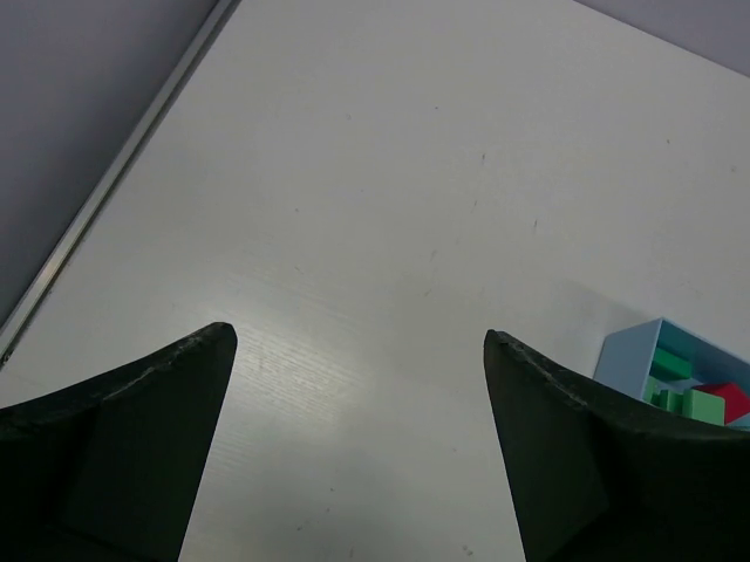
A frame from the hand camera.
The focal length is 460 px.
Should the operator aim the camera further left or right to frame the small green block at (x=670, y=401) in the middle? Right.
Sweeping your eyes across from the right edge, would the red block at (x=738, y=403) be seen after or before the midpoint? Before.
